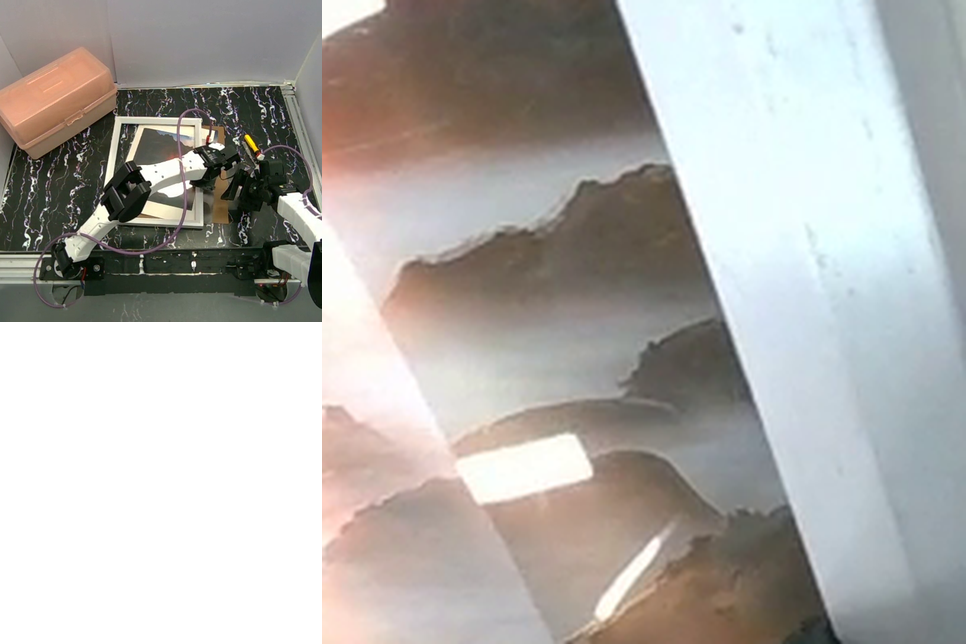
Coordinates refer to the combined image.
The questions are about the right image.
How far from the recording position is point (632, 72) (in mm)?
137

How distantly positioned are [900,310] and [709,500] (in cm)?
3.9

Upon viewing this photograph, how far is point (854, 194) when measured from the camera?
0.12m

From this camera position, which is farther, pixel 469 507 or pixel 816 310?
pixel 469 507

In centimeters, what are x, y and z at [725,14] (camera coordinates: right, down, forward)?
(0.7, -2.5, 11.9)

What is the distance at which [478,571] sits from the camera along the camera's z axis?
0.535 feet

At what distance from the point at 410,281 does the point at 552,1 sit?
3.3 centimetres

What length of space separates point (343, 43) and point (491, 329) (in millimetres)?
30

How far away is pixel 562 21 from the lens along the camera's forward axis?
0.453ft

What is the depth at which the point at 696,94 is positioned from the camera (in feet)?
0.40

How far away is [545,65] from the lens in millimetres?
140

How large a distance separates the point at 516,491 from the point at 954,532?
0.05 meters

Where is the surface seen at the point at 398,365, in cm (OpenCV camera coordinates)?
(-2.4, 0.5, 15.7)

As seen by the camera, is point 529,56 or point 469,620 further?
point 469,620

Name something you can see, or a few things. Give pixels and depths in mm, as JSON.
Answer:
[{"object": "white frame bar", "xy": [867, 191], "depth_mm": 118}]

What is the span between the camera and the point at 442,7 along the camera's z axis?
5.57 inches

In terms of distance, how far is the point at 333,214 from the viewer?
0.503 ft

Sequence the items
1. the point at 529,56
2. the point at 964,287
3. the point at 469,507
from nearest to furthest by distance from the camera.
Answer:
the point at 964,287
the point at 529,56
the point at 469,507
